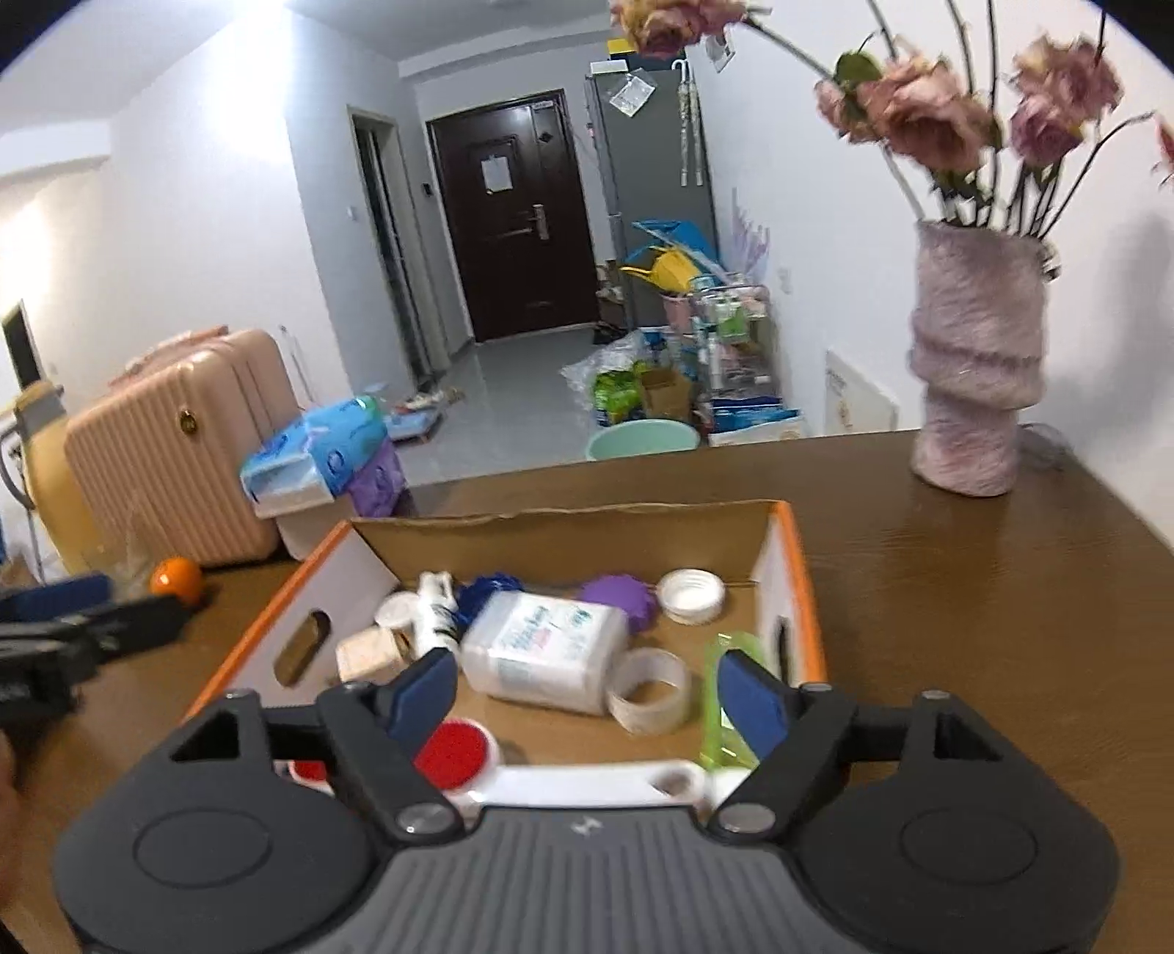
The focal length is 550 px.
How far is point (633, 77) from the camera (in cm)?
204.2
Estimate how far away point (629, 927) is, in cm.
4.0
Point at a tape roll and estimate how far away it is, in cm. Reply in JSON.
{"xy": [642, 667], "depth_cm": 30.1}
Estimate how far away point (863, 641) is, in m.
0.308
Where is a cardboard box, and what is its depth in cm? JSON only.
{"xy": [748, 544], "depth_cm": 35.0}
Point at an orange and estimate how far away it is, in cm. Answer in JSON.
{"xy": [177, 577], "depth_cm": 43.8}
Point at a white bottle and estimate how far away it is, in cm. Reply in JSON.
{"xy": [438, 604], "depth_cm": 36.6}
